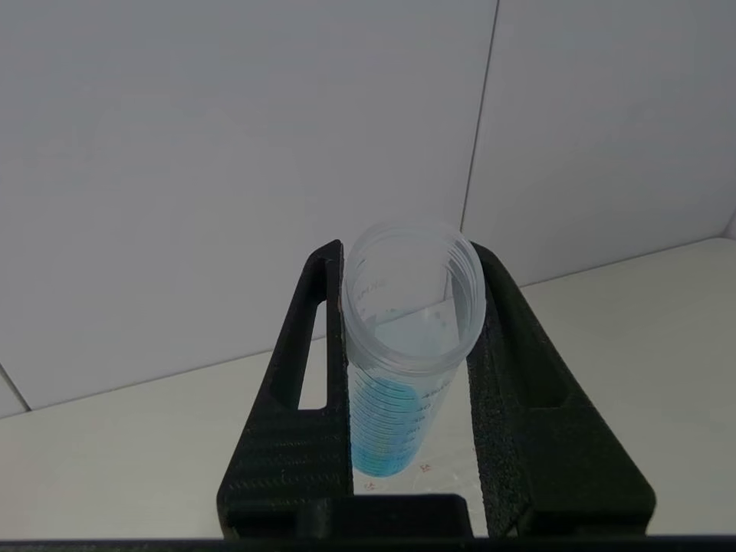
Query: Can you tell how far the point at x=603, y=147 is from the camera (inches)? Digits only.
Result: 18.5
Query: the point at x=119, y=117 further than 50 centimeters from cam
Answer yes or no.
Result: No
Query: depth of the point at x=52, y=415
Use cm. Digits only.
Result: 41.8
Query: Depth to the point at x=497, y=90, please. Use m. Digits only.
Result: 0.391
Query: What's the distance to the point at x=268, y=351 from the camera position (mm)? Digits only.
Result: 480
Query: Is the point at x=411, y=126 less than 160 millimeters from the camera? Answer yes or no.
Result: No
